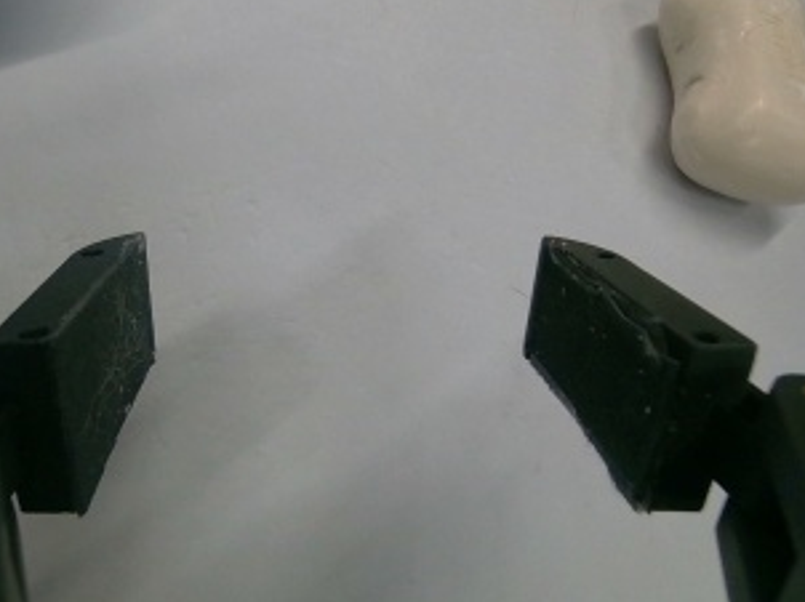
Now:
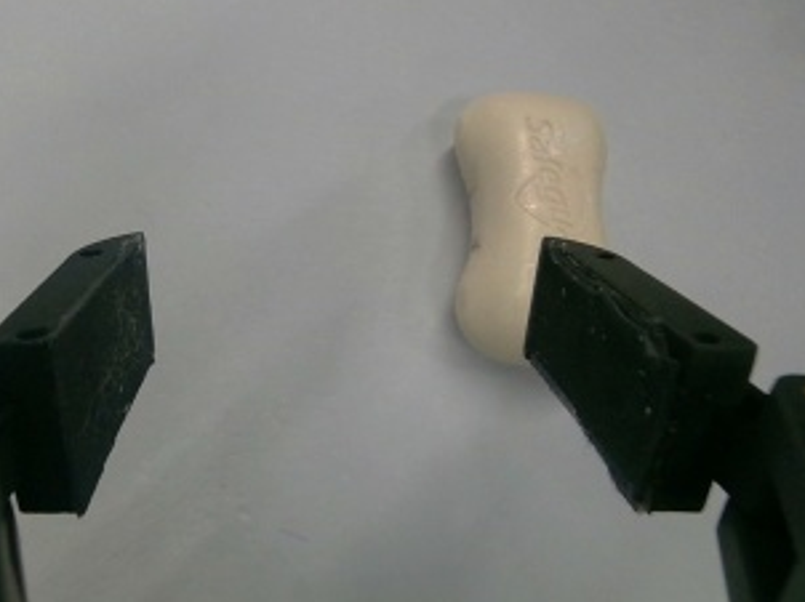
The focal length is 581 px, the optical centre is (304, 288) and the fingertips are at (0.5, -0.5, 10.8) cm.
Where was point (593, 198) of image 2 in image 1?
out of view
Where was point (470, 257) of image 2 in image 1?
[687, 91]
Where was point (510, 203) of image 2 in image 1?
[738, 42]
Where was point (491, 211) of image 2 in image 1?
[716, 50]
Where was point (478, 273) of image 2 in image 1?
[706, 96]
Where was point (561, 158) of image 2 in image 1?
[781, 16]
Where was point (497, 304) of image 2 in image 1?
[730, 118]
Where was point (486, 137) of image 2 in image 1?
out of view
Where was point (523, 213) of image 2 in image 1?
[751, 50]
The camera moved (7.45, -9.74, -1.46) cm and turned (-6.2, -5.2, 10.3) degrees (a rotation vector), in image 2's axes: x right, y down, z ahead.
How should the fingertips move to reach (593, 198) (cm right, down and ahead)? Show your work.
In image 1: out of view, so can't triangulate
Estimated depth: about 17.6 cm
Right of the camera = (x - centre x) * depth / focal length = (593 - 304) * 17.6 / 581 = 8.8 cm
Down from the camera = (y - centre y) * depth / focal length = (198 - 288) * 17.6 / 581 = -2.7 cm
From the fingertips = (right, down, depth) - fingertips = (8.8, -2.7, 17.6) - (0.5, -0.5, 10.8) = (8.3, -2.2, 6.8) cm
Between the fingers? no
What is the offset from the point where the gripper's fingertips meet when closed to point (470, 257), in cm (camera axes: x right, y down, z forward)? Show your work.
In image 1: (687, 91)
Lens distortion: small
Corrected for the turn = (687, 91) rotated by (6.2, 5.2, -10.3) degrees = (737, -78)
Shift in y = -78 - 257 = -335 px
Pixels from centre = -78 - 288 = -366 px
Depth = (focal length * move down - pixels from centre * move ahead) / shift = (581 * (-9.74) - (-366) * (-1.46)) / (-335) = (-5658.94 - 534.36) / (-335) = -6193.3 / (-335) = 18.5 cm
Right of the camera = (x - centre x) * depth / focal length = (470 - 304) * 18.5 / 581 = 5.3 cm
Down from the camera = (y - centre y) * depth / focal length = (257 - 288) * 18.5 / 581 = -1.0 cm
From the fingertips = (right, down, depth) - fingertips = (5.3, -1.0, 18.5) - (0.5, -0.5, 10.8) = (4.8, -0.5, 7.7) cm
Between the fingers? no
